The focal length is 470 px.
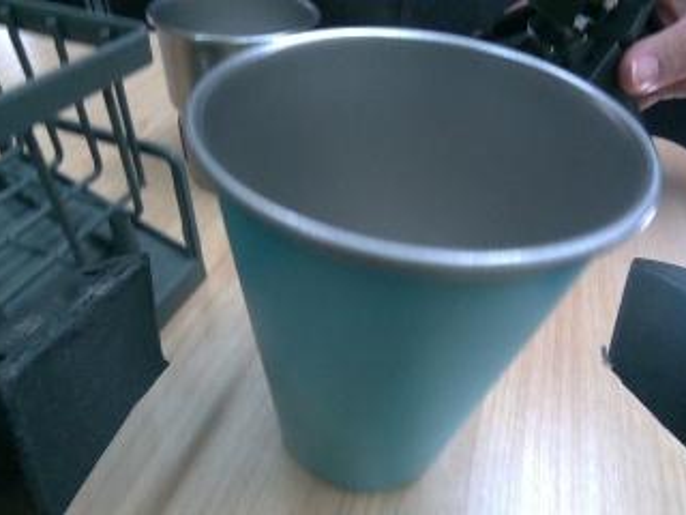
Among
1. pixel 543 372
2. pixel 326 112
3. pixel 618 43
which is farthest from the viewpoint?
pixel 618 43

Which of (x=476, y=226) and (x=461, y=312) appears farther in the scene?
(x=476, y=226)

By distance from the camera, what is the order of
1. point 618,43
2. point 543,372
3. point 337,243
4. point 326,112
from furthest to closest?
point 618,43 → point 543,372 → point 326,112 → point 337,243

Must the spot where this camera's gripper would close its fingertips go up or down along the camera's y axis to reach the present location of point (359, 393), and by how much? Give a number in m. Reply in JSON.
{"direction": "down", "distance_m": 0.021}

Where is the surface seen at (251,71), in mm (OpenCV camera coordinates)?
(-21, -44, 109)

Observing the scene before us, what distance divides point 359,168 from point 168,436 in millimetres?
109

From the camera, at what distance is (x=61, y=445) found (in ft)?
0.20

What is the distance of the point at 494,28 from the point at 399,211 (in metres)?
0.18

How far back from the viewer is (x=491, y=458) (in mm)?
156

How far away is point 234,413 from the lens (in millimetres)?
162

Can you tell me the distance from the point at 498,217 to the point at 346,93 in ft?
0.18

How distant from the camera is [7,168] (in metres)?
0.18

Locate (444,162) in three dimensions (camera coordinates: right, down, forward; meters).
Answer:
(0.031, -0.029, 0.141)

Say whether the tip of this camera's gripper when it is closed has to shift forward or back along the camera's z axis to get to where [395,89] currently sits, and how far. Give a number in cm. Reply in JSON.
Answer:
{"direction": "forward", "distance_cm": 1.9}

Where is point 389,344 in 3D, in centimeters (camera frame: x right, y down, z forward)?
(0.8, 1.5, 8.2)

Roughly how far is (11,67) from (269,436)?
35.9cm

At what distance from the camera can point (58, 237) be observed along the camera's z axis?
0.563ft

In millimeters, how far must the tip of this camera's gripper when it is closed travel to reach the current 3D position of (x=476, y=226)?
45

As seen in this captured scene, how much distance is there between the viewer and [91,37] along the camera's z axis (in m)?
0.14

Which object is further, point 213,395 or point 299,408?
point 213,395

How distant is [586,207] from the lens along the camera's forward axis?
4.13 inches

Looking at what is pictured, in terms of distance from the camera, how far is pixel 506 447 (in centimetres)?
15.9

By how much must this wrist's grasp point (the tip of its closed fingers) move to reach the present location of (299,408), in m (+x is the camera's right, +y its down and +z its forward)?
(-0.020, 0.031, 0.004)

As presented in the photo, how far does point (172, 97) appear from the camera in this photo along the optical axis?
22.1 centimetres

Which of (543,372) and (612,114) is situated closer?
(612,114)
